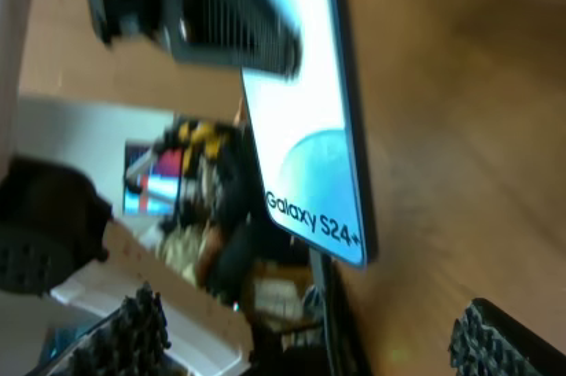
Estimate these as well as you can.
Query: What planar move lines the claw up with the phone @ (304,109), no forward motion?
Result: Left by 0.8 cm, then up by 1.6 cm
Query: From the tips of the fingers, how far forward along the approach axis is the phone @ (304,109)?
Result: 9.1 cm
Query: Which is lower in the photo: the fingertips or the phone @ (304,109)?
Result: The fingertips
